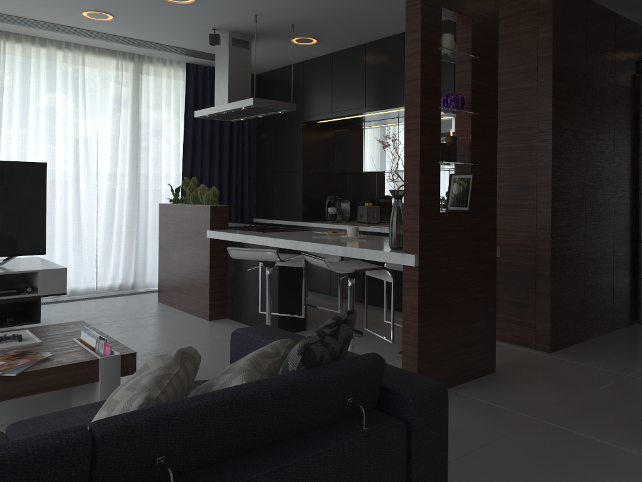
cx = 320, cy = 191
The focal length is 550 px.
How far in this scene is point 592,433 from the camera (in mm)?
2511

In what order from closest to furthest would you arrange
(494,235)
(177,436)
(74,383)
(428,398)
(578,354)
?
1. (177,436)
2. (428,398)
3. (74,383)
4. (494,235)
5. (578,354)

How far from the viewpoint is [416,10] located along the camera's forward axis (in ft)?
9.62

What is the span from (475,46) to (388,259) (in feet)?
4.39

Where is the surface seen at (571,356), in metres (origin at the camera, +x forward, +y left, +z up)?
(3.72, -1.68, -1.11)

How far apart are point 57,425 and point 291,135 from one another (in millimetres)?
4748

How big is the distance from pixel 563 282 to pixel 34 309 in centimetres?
384

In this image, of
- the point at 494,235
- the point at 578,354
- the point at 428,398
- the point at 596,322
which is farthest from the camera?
the point at 596,322

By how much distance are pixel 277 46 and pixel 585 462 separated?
4478 mm

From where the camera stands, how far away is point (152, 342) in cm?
394

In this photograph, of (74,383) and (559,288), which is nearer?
(74,383)

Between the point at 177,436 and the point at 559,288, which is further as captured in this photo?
the point at 559,288

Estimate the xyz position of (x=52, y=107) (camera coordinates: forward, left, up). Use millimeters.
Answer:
(5436, 2637, 823)

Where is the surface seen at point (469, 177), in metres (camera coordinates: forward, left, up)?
(3.19, -0.85, 0.08)

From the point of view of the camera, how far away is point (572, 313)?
3.99 metres

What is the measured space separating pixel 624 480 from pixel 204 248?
3.42 meters

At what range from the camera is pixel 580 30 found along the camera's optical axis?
4.06 m

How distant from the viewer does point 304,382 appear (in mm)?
1407

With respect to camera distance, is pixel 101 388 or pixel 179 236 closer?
pixel 101 388

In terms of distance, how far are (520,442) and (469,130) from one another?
164 cm

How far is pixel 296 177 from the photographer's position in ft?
20.5

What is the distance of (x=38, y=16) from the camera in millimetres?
4686

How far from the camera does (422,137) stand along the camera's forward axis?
9.57 feet
